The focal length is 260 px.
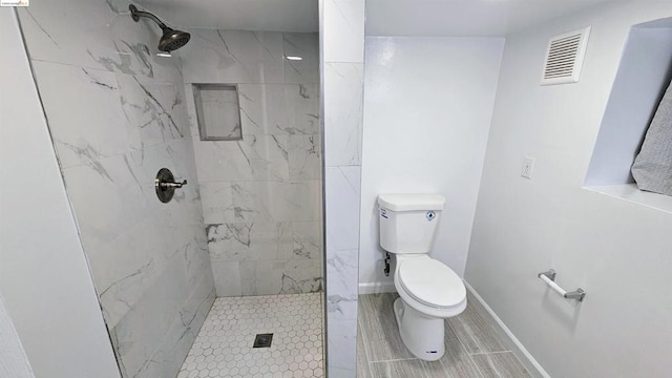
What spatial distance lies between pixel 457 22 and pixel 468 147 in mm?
801

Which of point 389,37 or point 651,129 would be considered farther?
point 389,37

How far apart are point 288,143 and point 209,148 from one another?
20.6 inches

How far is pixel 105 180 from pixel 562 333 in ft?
7.02

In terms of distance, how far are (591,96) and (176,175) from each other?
2.10m

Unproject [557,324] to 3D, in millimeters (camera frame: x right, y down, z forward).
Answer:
(1103, 678, 1318)

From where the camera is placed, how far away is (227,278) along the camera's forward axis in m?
2.04

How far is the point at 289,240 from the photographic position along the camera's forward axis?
2.00 meters

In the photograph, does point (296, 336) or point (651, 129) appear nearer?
point (651, 129)

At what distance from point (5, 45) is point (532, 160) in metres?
2.10

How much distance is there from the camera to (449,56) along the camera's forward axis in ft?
5.56

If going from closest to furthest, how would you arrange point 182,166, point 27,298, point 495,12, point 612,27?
point 27,298, point 612,27, point 495,12, point 182,166

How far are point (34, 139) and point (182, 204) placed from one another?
2.87ft

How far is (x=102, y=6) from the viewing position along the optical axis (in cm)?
101

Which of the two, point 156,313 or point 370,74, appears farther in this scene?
point 370,74

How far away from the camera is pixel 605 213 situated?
111cm

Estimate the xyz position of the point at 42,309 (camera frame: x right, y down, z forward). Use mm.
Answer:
(-837, 343, 753)

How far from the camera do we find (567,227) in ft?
4.17

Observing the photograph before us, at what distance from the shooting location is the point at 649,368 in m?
0.96

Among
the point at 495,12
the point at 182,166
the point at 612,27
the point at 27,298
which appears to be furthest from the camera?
the point at 182,166

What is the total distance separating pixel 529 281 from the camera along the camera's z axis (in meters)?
1.48

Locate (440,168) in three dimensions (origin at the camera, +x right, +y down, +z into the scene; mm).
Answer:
(748, -147, 1892)

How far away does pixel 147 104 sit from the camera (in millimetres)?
1291
